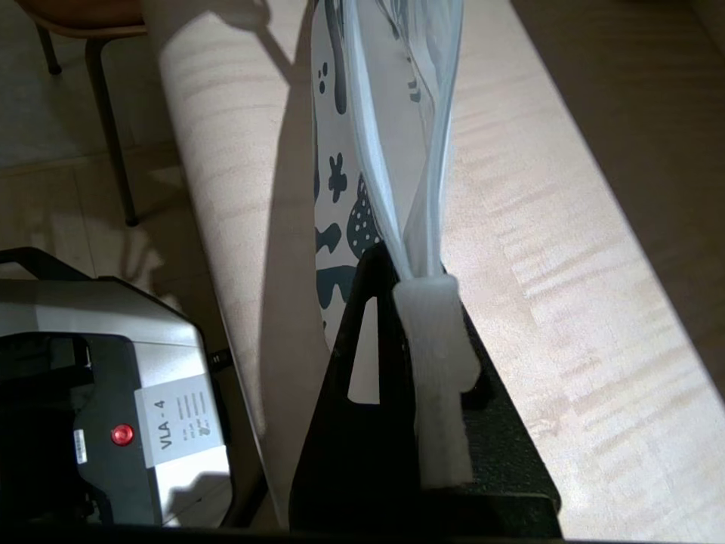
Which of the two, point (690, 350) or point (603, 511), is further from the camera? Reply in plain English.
It would be point (690, 350).
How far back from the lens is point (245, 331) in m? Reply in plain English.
Estimated at 0.217 m.
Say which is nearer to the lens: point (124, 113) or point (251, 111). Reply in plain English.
point (251, 111)
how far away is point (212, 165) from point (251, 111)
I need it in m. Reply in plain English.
My estimate is 0.033 m.
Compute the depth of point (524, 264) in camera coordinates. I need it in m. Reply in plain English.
That's 0.244 m.
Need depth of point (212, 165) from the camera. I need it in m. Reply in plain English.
Its depth is about 0.236 m.
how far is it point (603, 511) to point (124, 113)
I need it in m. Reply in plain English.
About 1.156 m apart.
